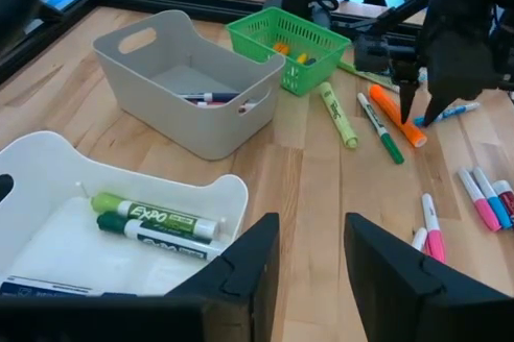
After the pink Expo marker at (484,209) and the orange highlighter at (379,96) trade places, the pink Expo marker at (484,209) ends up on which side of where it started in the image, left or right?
left
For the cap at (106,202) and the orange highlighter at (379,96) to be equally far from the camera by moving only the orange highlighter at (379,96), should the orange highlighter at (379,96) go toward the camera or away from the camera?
toward the camera
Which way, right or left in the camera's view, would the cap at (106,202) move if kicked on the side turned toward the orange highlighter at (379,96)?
left
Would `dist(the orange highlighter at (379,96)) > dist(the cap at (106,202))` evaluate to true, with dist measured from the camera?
yes
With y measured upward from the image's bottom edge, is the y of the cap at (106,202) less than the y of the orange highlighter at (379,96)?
yes
